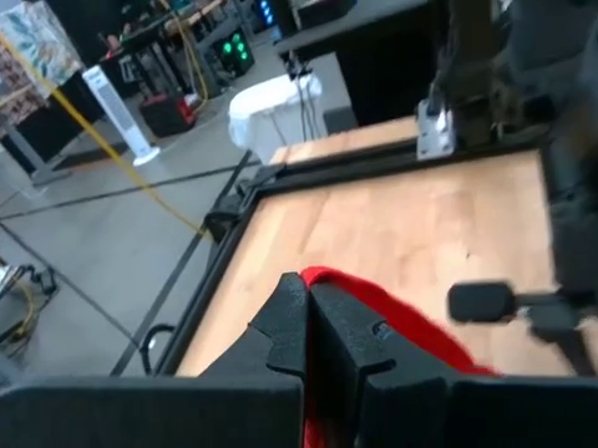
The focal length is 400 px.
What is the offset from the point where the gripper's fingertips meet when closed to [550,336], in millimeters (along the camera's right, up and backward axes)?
(149, -48, -142)

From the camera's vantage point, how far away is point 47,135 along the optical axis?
5.077 metres

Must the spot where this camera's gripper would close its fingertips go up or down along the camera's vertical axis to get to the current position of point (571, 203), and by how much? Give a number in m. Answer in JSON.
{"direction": "up", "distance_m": 0.033}

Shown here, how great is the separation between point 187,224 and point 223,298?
233.1cm

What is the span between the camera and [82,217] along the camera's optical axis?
11.952ft

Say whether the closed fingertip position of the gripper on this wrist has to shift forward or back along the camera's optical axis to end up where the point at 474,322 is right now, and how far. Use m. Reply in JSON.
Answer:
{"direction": "forward", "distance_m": 0.164}

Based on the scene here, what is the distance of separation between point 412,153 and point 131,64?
4830 mm

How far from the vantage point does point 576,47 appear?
0.948ft

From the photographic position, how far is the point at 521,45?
29.5 cm

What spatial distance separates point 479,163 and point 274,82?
177.4 cm

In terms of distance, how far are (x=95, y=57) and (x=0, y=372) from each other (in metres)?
3.905

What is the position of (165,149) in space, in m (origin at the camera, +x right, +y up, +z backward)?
(-1.462, 0.805, -4.302)

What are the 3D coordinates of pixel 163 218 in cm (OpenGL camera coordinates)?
(-102.9, 4.2, -299.9)

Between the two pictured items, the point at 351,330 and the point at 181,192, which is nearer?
the point at 351,330

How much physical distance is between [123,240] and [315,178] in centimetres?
265.0

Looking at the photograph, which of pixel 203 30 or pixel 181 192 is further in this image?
pixel 203 30

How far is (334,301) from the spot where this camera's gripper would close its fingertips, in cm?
2.5

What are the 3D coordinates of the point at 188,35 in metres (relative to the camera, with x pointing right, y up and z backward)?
(-1.322, 2.253, -4.738)

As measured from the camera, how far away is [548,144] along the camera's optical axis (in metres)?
0.297

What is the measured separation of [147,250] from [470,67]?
8.433 feet

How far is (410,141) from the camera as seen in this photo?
67.1cm

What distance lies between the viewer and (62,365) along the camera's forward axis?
6.824 feet

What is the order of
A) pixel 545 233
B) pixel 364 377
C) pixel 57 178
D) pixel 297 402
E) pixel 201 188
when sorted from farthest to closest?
1. pixel 57 178
2. pixel 201 188
3. pixel 545 233
4. pixel 364 377
5. pixel 297 402

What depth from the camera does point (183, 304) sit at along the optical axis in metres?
2.126

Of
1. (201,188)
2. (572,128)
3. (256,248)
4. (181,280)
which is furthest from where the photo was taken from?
(201,188)

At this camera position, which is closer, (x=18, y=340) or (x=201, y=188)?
(x=18, y=340)

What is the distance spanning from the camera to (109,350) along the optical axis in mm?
2045
